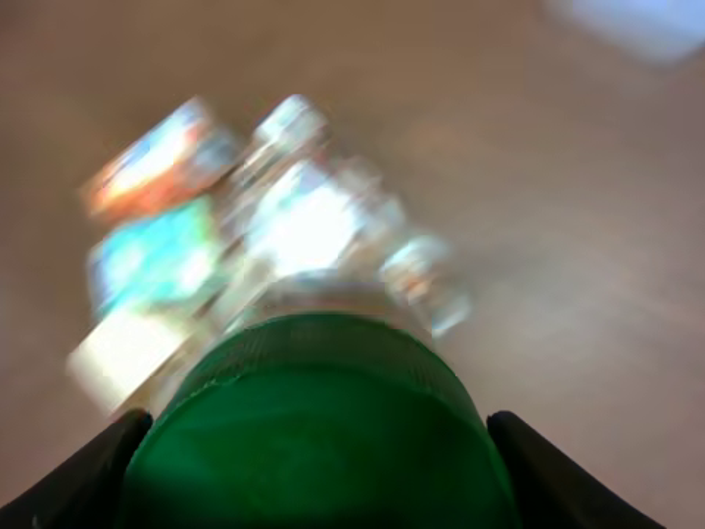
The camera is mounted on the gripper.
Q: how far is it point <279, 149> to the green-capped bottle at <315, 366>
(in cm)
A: About 20.6 centimetres.
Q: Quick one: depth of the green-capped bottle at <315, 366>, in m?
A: About 0.068 metres.
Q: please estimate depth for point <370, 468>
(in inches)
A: About 2.6 inches.
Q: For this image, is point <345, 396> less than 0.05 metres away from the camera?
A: No.
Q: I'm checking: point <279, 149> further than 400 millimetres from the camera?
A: No.
